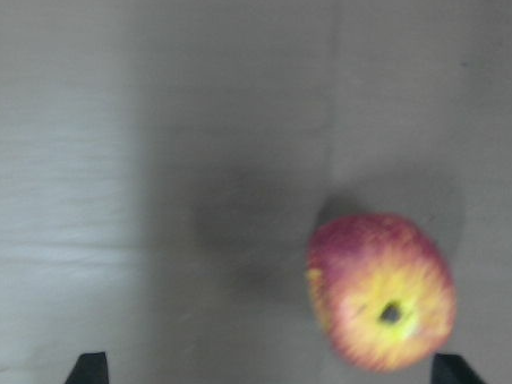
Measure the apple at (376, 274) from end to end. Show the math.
True span ≈ 6.7 cm
Edge pixels: (356, 215), (407, 366)
Span in the image = √((407 - 356)² + (366 - 215)²) = 159 px
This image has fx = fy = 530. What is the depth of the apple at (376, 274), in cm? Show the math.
Distance from the camera = focal length · true span / span in the image = 530 · 6.7 / 159 = 22.3 cm
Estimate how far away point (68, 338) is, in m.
0.29
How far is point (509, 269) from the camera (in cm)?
27.2
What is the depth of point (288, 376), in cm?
28.9
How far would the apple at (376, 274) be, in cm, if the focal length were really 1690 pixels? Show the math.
Distance from the camera = focal length · true span / span in the image = 1690 · 6.7 / 159 = 71.2 cm
